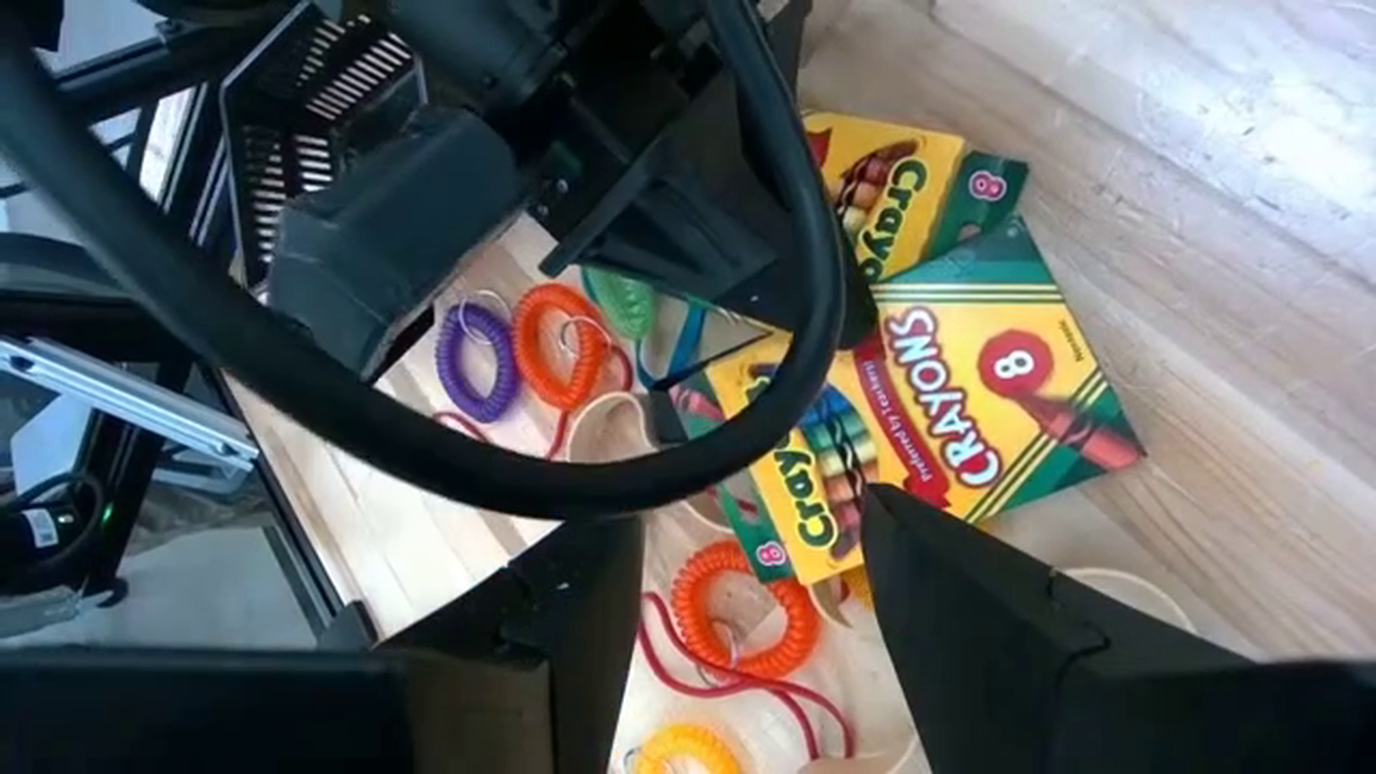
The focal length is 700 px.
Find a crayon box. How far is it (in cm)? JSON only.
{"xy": [968, 411], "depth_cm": 18.8}
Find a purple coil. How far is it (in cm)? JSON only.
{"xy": [484, 407], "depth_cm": 31.4}
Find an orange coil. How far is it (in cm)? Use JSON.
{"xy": [719, 560], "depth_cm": 24.9}
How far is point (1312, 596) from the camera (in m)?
0.16
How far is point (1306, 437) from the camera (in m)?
0.16
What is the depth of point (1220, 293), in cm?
17.1
